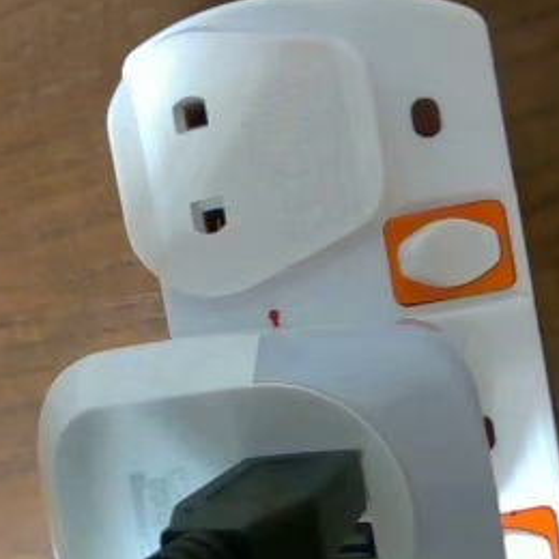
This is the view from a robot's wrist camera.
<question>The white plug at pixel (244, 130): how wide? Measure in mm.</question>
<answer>Something like 47 mm.</answer>
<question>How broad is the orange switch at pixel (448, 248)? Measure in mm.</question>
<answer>Something like 21 mm.</answer>
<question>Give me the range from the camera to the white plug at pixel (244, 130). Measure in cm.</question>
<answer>That's 12.2 cm.</answer>
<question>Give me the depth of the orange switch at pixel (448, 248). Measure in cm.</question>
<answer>It's roughly 11.8 cm from the lens.</answer>
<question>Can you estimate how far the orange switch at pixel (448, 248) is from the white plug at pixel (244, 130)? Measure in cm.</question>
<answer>Best guess: 4.1 cm.</answer>
